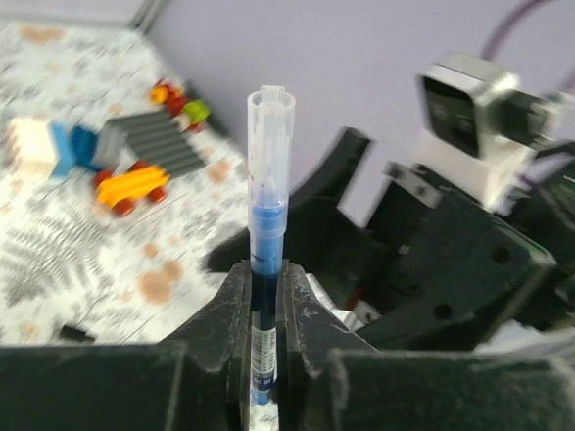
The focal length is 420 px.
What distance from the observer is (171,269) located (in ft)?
1.83

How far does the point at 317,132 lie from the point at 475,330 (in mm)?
678

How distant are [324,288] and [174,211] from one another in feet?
1.34

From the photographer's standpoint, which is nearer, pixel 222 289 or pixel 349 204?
pixel 222 289

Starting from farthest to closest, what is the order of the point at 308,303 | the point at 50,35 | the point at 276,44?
the point at 276,44
the point at 50,35
the point at 308,303

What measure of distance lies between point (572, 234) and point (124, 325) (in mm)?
428

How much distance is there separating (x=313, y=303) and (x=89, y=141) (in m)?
0.55

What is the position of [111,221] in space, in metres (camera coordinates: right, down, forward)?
(-0.228, 0.008, 0.538)

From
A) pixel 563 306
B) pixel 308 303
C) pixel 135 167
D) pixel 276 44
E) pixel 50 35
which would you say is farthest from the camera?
pixel 276 44

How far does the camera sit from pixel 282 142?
100mm

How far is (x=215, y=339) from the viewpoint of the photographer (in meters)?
0.08

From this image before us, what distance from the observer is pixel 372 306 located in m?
0.26

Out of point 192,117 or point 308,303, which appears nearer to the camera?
point 308,303

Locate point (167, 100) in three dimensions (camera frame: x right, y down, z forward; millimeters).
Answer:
(-214, -206, 750)

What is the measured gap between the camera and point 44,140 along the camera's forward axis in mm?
499

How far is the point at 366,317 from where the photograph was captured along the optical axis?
253 millimetres

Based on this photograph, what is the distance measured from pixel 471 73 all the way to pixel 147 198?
1.629ft

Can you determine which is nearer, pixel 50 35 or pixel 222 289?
pixel 222 289

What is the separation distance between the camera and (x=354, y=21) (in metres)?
0.74

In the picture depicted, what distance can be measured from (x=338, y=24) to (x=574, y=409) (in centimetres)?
80.4

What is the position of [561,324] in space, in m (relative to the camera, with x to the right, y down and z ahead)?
(0.187, 0.075, 0.289)

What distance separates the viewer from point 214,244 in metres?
0.64

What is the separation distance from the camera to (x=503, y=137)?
205 mm
